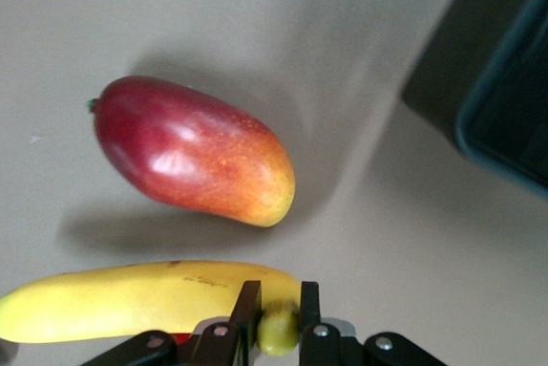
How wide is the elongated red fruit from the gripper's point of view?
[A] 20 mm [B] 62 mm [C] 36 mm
[B] 62 mm
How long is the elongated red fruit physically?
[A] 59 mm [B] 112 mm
[B] 112 mm
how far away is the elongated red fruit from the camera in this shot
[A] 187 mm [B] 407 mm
[A] 187 mm
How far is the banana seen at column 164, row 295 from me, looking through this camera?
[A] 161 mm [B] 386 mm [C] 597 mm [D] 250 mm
[A] 161 mm
